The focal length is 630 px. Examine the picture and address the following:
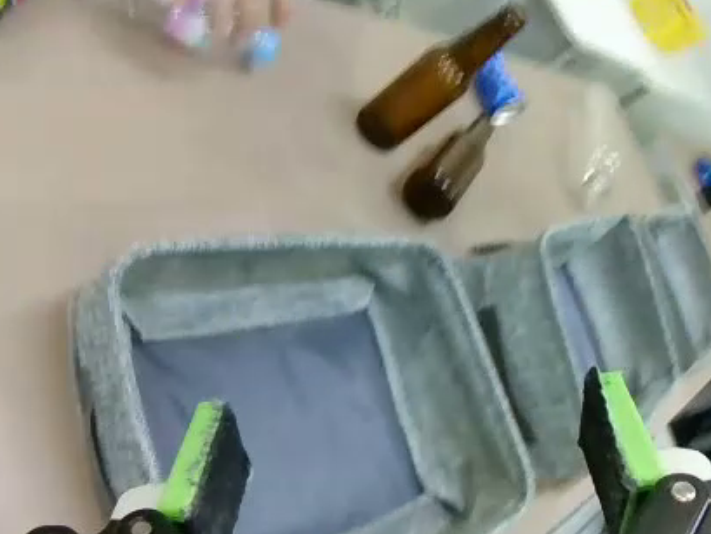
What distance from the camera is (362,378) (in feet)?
1.586

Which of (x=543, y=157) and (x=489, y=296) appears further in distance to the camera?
(x=543, y=157)

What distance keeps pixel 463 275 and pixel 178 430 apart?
311mm

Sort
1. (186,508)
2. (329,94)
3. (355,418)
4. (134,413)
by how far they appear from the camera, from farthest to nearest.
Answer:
(329,94), (355,418), (134,413), (186,508)

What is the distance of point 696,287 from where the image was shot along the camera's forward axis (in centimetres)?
100.2

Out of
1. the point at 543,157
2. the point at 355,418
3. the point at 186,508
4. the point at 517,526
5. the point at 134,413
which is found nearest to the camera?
the point at 186,508

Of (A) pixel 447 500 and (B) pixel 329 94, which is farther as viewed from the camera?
(B) pixel 329 94

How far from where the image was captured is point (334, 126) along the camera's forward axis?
0.591m

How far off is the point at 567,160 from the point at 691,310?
0.370 meters

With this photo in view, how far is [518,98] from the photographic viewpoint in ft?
2.591

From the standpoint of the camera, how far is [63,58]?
1.389ft

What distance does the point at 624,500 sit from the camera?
0.110m

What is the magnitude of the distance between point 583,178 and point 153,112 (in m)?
0.681

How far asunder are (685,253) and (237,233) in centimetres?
86.1

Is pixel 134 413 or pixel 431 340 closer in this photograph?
pixel 134 413

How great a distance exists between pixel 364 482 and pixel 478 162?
0.352 m

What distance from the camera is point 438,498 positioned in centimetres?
47.6

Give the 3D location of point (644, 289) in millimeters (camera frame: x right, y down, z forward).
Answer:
(350, 30, 711)

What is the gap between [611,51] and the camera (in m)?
1.363

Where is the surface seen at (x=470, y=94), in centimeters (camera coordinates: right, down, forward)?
(14.9, -22.4, 79.1)

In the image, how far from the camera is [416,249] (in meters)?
0.482

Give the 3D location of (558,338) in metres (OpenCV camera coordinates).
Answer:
(0.166, 0.059, 0.497)

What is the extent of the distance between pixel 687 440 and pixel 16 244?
102.55 inches
